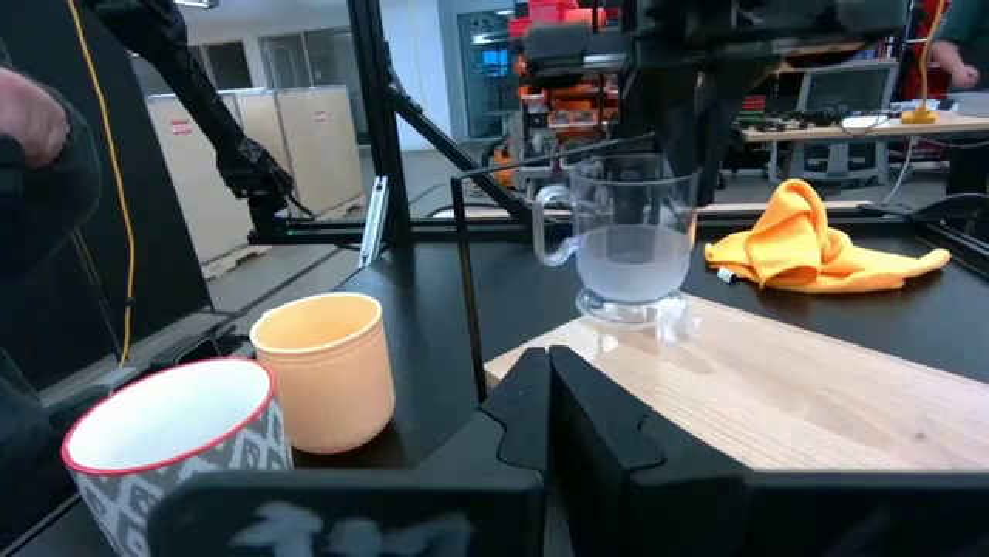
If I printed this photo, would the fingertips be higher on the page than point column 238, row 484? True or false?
True
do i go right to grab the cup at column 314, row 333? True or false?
False
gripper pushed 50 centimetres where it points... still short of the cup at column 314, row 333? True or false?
False
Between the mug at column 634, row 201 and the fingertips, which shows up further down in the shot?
The fingertips
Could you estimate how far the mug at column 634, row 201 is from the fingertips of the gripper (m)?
Roughly 0.177 metres
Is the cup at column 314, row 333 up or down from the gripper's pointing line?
Down
